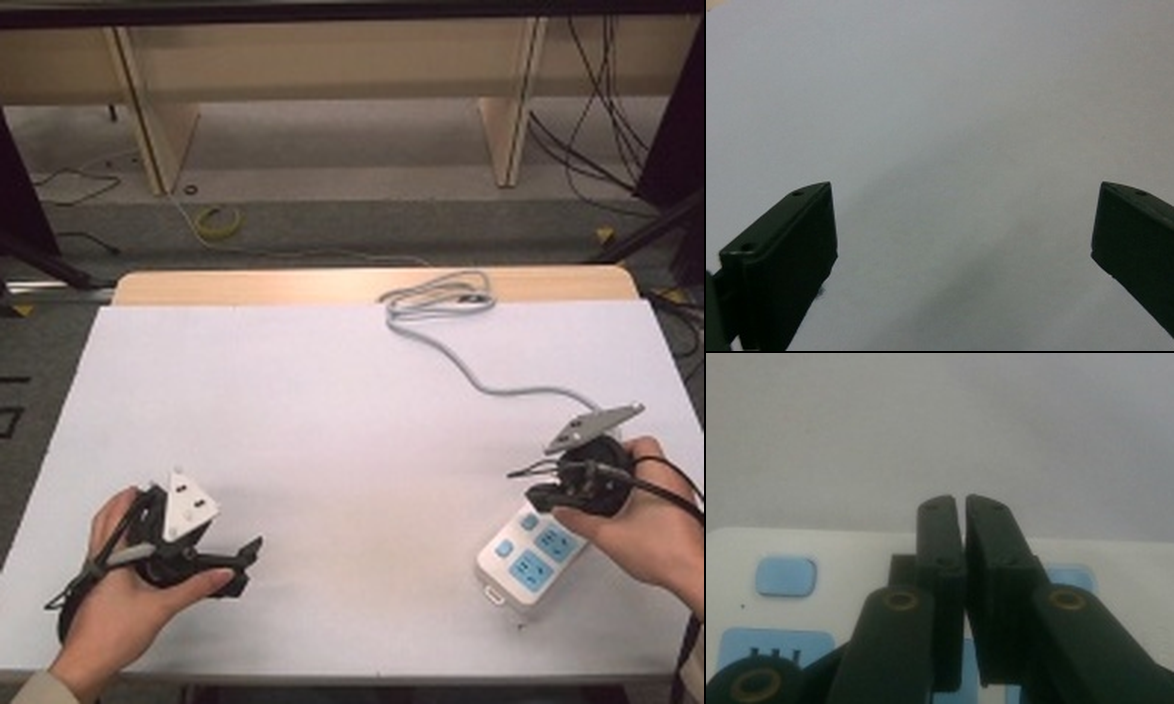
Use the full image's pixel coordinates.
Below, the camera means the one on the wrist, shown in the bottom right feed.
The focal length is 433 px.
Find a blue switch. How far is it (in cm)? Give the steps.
Pixel: (784, 576)
Edges: (756, 576), (816, 576)
Apparent span = 816 - 756 = 60 px
Actual span: about 1.8 cm
Depth = focal length * actual span / apparent span = 433 * 1.8 / 60 = 13.0 cm
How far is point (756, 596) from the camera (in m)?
0.131
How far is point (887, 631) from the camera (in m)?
0.062
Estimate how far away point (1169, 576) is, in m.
0.132
